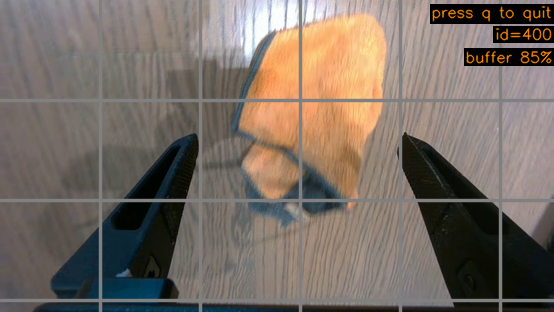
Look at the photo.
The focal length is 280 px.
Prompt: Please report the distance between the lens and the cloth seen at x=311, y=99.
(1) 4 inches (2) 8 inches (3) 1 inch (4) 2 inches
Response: (2) 8 inches

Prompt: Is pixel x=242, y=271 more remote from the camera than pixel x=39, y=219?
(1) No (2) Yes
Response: (2) Yes

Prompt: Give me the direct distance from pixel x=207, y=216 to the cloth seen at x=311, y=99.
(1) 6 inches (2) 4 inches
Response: (1) 6 inches

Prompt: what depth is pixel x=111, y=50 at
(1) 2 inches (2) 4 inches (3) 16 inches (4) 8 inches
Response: (4) 8 inches

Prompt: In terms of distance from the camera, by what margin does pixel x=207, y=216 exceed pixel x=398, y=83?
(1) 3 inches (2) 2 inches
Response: (2) 2 inches

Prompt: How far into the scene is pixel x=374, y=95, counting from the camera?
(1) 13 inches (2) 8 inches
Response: (2) 8 inches

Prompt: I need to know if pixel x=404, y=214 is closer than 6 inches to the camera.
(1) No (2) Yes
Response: (1) No

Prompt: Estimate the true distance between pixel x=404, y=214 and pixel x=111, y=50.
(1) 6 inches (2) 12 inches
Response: (2) 12 inches

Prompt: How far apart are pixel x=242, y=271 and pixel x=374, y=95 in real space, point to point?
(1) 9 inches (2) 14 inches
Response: (1) 9 inches

